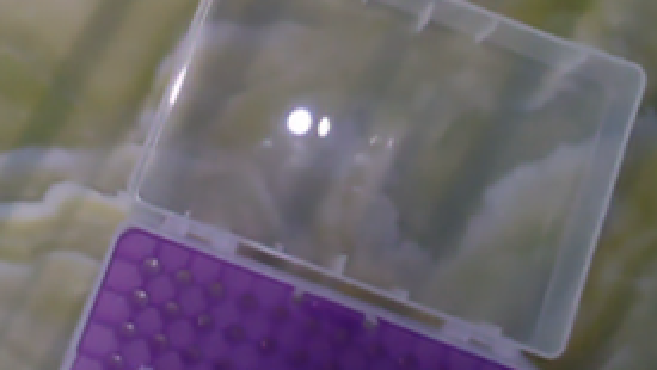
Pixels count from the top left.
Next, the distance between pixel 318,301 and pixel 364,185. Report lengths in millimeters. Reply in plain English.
In the real scene, pixel 318,301 and pixel 364,185 are separated by 55 mm, point to point.

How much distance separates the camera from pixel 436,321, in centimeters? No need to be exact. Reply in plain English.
Pixel 436,321 appears at a camera distance of 33 cm.

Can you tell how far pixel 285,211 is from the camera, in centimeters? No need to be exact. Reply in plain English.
The estimated depth of pixel 285,211 from the camera is 33 cm.

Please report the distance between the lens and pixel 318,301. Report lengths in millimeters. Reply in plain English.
Seen from the camera, pixel 318,301 lies at a depth of 283 mm.

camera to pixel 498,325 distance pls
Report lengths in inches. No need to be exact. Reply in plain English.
Measured from the camera, pixel 498,325 is 13 in away.

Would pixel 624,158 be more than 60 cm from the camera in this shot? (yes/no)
No.

